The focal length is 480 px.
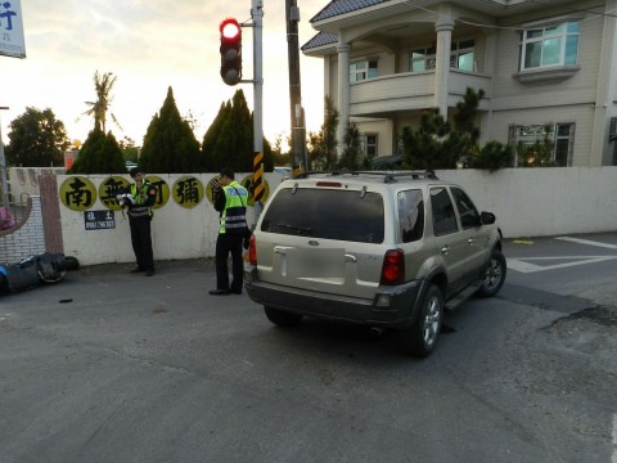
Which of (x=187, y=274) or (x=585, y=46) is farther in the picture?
(x=585, y=46)

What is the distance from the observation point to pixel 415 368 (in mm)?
4384

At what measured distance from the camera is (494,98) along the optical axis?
1901cm

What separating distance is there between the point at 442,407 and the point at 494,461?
2.23 ft

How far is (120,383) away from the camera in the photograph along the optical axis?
3894 mm

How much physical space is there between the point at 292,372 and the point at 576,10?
17.7 metres

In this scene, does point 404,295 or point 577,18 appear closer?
point 404,295

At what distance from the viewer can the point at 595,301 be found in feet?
21.4

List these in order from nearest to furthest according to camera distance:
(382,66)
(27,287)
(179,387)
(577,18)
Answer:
1. (179,387)
2. (27,287)
3. (577,18)
4. (382,66)

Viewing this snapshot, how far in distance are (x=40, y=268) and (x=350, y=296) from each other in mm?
5110

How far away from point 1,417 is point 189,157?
23.3 ft

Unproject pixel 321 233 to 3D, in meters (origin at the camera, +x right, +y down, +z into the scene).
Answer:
(0.12, 0.02, 4.37)

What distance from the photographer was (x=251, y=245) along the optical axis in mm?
4821

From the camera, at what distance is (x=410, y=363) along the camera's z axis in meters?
4.49

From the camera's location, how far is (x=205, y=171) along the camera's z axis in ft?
33.0

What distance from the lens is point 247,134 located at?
10292mm

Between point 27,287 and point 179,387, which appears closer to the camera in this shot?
point 179,387

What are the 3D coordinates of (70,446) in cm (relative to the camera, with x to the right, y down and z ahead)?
(-152, 137, 301)

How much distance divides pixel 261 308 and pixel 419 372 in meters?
2.36

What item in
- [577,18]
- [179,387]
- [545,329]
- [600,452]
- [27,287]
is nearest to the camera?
[600,452]

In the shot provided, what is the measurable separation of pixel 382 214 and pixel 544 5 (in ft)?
54.8

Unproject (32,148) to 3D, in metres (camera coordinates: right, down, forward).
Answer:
(-24.90, -7.49, 42.40)

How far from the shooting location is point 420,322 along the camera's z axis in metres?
4.39
